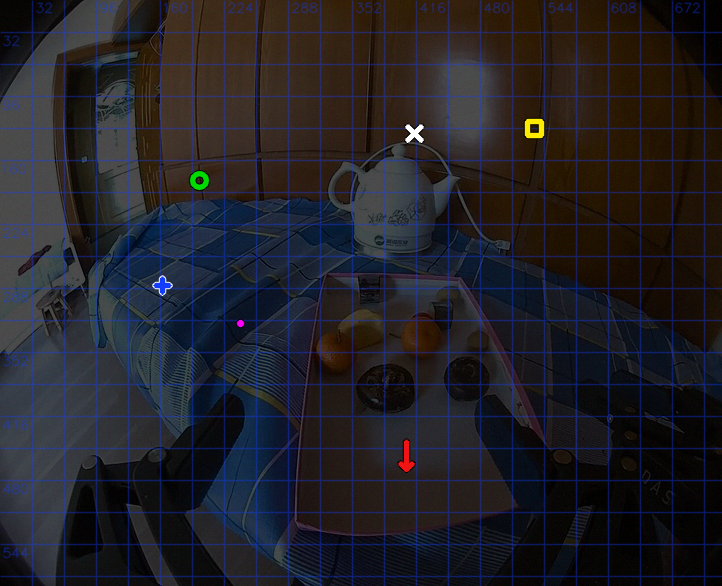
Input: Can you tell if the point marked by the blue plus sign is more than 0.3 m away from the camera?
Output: yes
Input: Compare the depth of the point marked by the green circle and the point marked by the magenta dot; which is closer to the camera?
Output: the point marked by the magenta dot
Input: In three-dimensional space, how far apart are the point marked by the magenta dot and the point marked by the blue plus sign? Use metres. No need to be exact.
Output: roughly 0.23 m
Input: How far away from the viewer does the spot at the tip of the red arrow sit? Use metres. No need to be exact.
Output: roughly 0.19 m
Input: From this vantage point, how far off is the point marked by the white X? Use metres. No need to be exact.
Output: roughly 0.51 m
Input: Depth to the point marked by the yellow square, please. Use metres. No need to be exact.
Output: roughly 0.38 m
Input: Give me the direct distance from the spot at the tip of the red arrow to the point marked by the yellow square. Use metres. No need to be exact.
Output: roughly 0.62 m
